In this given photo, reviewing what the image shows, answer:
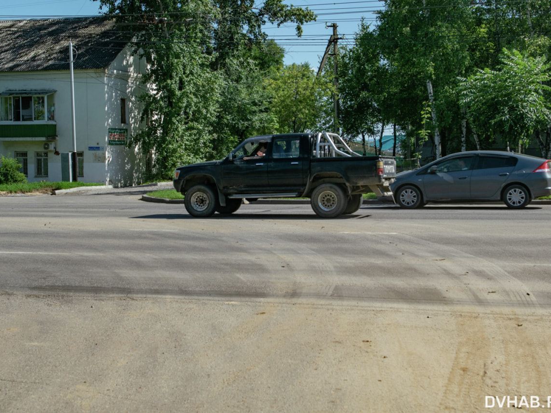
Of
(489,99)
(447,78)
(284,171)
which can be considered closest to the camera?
(284,171)

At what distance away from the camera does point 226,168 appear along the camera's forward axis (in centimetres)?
1493

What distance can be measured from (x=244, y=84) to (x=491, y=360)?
1676 inches

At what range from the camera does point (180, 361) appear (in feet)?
15.0

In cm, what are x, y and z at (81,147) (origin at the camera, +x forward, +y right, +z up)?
(3998, -1270, 386)

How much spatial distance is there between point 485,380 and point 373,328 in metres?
1.34

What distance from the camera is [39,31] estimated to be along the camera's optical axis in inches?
1734

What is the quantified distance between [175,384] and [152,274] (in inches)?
152

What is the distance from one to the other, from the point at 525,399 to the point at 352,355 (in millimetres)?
1271

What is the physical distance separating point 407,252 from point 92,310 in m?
5.05

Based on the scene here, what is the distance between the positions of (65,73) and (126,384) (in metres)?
39.1

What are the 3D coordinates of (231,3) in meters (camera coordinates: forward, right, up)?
(43.79, -3.14, 14.46)

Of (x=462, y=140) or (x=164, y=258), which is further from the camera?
(x=462, y=140)

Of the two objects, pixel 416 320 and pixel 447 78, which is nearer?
pixel 416 320

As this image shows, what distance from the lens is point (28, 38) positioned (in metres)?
43.7

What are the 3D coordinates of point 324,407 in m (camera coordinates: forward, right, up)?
(3.73, 0.30, -1.22)

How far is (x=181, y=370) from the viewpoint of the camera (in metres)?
4.39

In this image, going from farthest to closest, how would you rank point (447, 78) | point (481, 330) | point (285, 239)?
point (447, 78) → point (285, 239) → point (481, 330)

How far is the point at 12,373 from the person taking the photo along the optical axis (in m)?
4.35

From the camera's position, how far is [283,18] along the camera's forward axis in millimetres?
43148

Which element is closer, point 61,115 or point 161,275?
point 161,275

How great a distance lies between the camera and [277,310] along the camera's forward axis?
19.8 feet

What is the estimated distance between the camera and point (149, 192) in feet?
91.4
